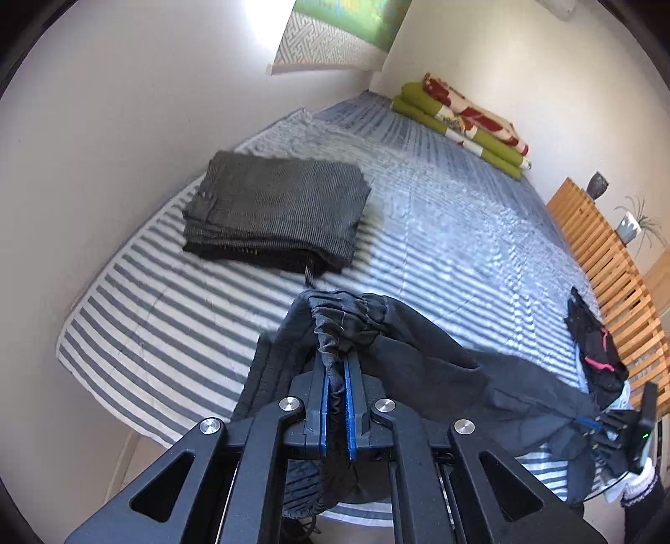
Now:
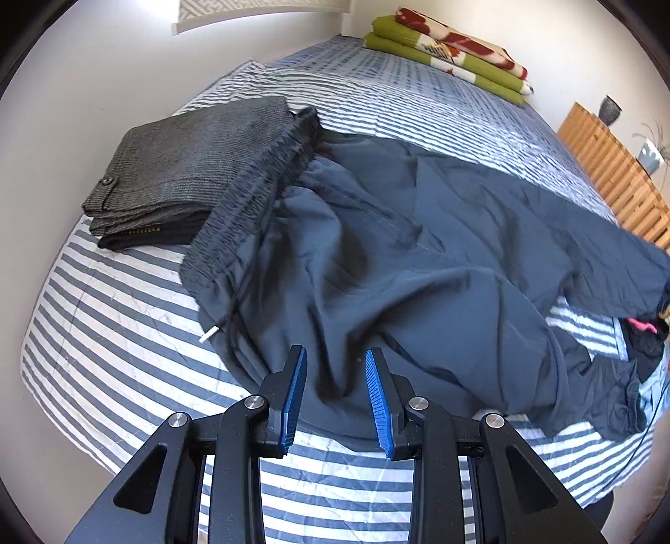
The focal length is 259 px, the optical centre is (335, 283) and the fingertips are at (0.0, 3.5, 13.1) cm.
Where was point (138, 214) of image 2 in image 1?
[244, 236]
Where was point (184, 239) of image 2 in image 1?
[284, 266]
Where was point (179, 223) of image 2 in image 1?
[280, 252]
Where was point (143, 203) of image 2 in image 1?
[251, 229]
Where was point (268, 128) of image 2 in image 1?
[349, 192]
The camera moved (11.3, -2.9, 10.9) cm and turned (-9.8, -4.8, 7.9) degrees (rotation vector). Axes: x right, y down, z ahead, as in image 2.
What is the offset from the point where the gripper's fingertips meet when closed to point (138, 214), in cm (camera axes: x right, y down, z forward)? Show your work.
Same point in image 1: (244, 236)
Lens distortion: too large to triangulate
Estimated depth ~ 21.3 cm
Right of the camera ~ -21.3 cm
Down from the camera ~ -7.4 cm
From the fingertips = (right, down, depth) - fingertips = (-21.3, -7.4, 21.3) - (0.0, 3.5, 13.1) = (-21.3, -10.9, 8.2) cm
Between the fingers? no
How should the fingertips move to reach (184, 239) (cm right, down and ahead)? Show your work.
Same point in image 1: (284, 266)
Lens distortion: too large to triangulate
Estimated depth ~ 25.5 cm
Right of the camera ~ -17.1 cm
Down from the camera ~ -5.0 cm
From the fingertips = (right, down, depth) - fingertips = (-17.1, -5.0, 25.5) - (0.0, 3.5, 13.1) = (-17.1, -8.5, 12.4) cm
Between the fingers? no
